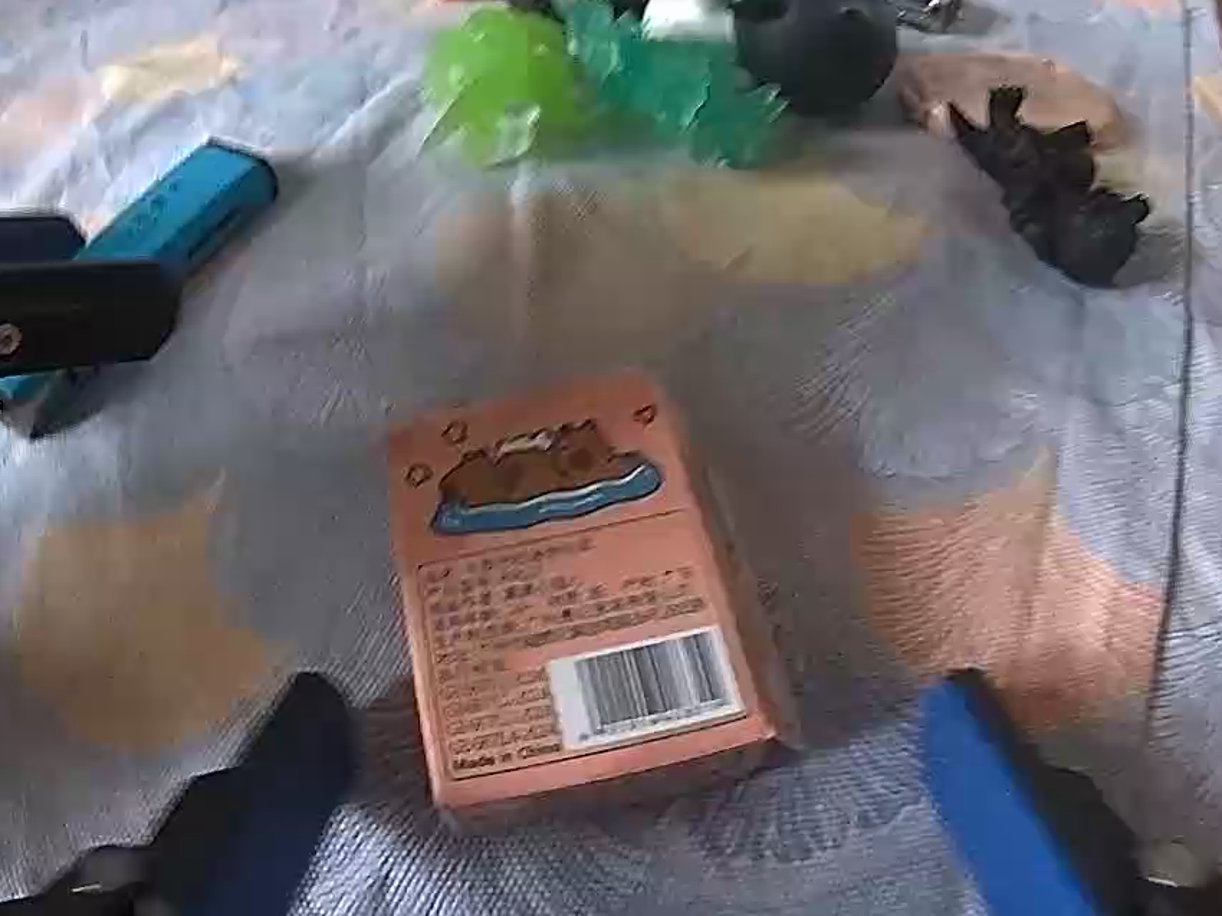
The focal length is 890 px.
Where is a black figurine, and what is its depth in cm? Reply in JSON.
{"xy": [1070, 220], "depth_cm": 16.0}
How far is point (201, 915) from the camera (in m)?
0.065
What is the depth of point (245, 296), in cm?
17.0
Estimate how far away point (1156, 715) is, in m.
0.117
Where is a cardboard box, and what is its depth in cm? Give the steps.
Position in the image: (591, 649)
Edge pixels: (407, 631), (731, 564)
Size in pixels = sqrt((731 - 407)**2 + (631 - 564)**2) = 331 px
Actual size ~ 4.1 cm
Depth = focal length * actual size / size in pixels = 890 * 4.1 / 331 = 11.0 cm
